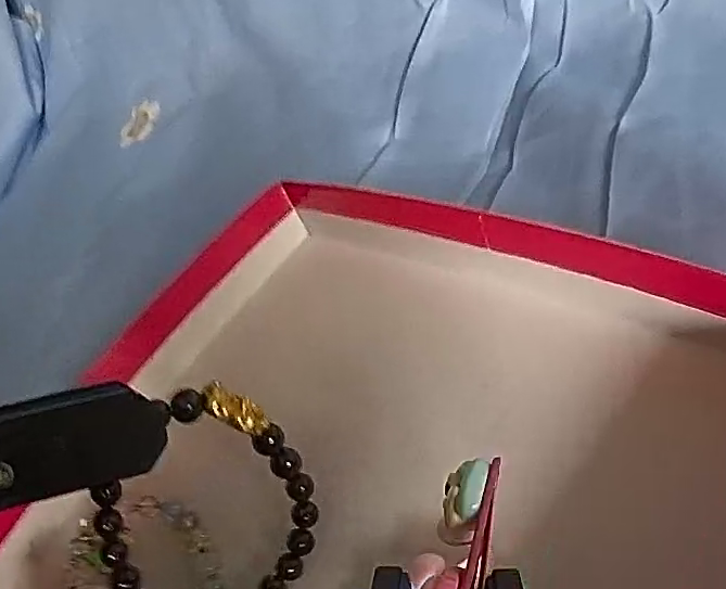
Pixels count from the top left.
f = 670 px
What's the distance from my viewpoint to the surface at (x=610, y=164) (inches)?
Looks like 9.2 in.

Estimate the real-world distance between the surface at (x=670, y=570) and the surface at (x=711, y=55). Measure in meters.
Roughly 0.229 m in a straight line.

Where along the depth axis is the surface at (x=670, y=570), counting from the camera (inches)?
I'd say 5.0 in.

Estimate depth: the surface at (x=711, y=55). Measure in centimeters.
Somewhere near 25.5 cm.

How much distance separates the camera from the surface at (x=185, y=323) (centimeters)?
24.3 cm or so.

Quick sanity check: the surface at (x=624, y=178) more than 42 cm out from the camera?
No.

